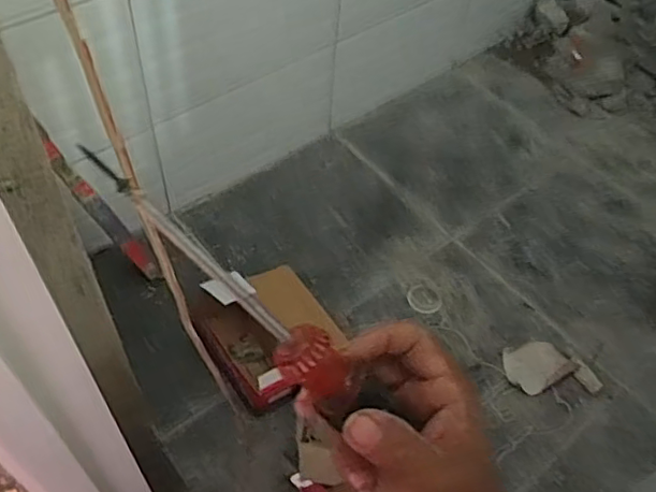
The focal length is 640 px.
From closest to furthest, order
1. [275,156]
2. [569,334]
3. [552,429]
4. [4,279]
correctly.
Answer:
[4,279]
[552,429]
[569,334]
[275,156]

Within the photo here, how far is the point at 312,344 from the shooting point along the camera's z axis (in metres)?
0.304

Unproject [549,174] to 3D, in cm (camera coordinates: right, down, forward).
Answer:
(45.1, -14.6, 131.2)

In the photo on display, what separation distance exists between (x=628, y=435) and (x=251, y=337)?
2.028 ft

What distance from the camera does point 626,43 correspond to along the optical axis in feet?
5.183

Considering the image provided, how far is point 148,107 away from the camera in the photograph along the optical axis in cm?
102.5

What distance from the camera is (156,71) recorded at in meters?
0.981

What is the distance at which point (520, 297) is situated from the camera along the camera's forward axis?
1168 millimetres

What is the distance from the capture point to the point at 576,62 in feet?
5.105

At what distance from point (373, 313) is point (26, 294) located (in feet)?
2.605

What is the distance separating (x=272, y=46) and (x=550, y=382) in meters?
0.745

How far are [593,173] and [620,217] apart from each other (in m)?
0.126

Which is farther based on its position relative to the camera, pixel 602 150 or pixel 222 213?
pixel 602 150

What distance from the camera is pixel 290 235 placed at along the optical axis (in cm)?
119.1

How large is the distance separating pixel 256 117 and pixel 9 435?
34.46 inches

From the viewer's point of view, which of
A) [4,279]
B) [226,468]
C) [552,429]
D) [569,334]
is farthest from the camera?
[569,334]

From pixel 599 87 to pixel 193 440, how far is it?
4.043ft

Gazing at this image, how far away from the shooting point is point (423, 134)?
138.0 cm

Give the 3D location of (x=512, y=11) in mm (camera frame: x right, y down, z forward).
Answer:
(449, -571, 1567)

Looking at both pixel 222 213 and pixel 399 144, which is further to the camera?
pixel 399 144

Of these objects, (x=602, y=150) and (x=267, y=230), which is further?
(x=602, y=150)

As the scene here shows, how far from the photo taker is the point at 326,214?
1230 mm

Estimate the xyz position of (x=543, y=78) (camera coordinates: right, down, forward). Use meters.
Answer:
(0.521, -0.403, 1.555)
